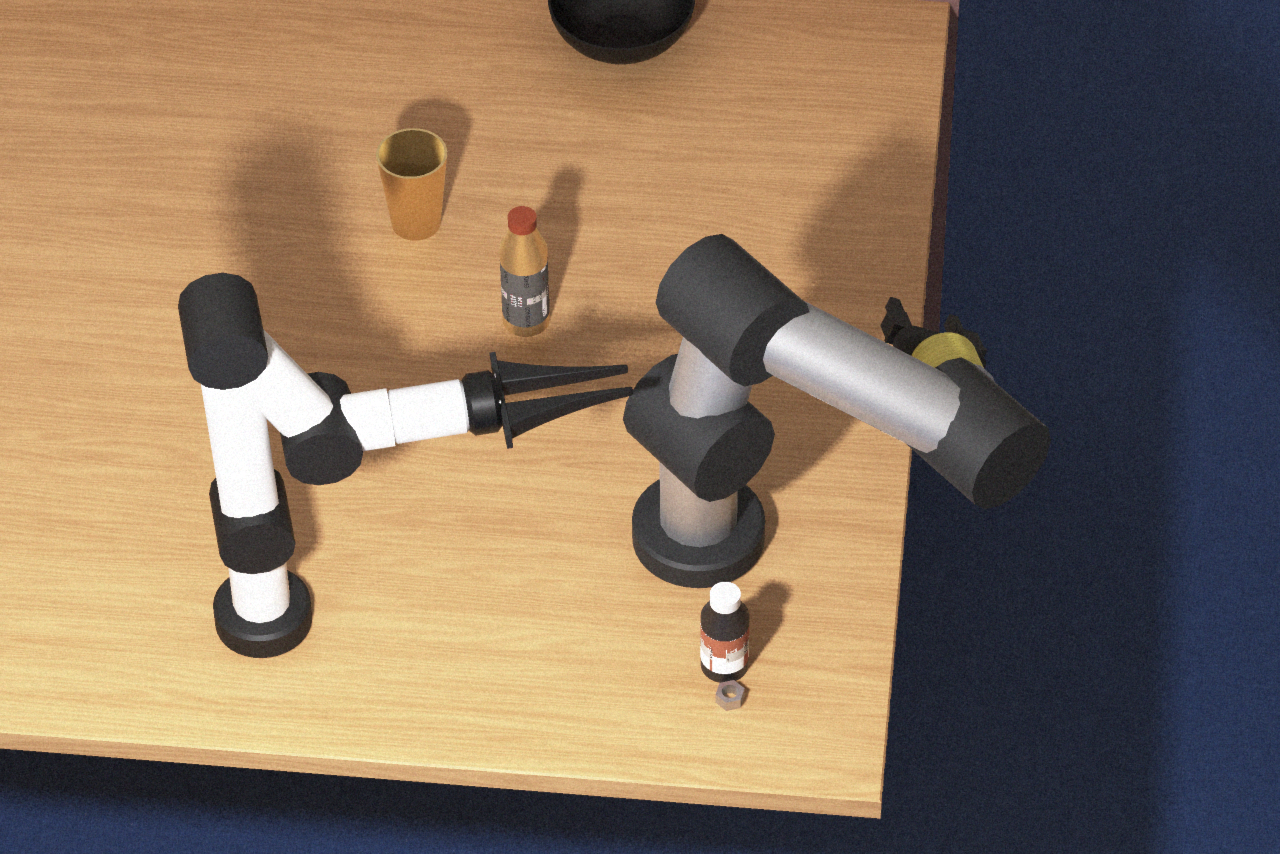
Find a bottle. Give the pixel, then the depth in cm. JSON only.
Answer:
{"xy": [524, 275], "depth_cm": 465.2}

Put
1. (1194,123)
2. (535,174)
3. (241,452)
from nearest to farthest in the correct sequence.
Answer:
(241,452) → (535,174) → (1194,123)

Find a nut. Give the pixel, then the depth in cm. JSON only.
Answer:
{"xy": [727, 689], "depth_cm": 439.8}

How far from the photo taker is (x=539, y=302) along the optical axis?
15.389 feet

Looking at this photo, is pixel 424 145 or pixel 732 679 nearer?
pixel 732 679

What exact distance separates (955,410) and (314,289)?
31.84 inches

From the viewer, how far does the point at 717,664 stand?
4.391m

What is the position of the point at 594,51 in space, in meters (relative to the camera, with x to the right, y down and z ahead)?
(-0.051, -0.417, 4.939)

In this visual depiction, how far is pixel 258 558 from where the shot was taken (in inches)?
170.52

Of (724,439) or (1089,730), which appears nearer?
(724,439)

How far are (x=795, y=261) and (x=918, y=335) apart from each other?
0.364 m

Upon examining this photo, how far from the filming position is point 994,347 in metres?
5.569

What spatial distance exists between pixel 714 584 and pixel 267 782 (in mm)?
855

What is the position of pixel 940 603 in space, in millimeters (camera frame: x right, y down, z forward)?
(358, 210, 5297)

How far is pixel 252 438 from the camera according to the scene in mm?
4222

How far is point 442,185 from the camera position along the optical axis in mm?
4775

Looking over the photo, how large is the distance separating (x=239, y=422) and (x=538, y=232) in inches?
21.91

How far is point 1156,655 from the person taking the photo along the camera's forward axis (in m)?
5.242

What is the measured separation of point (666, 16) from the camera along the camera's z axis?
198.01 inches
